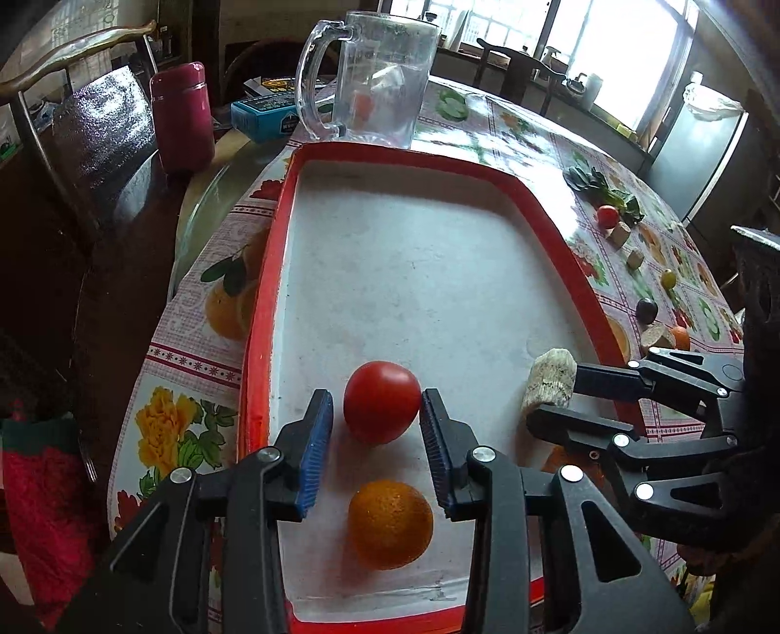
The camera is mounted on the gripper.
I'm wondering whether the red tomato near (383, 395) is less wide than 0.04 metres.

yes

Pick the farther one: the red-rimmed tray or the red tomato near (383, 395).

the red-rimmed tray

Estimate the camera's range to the red bottle.

0.195 metres

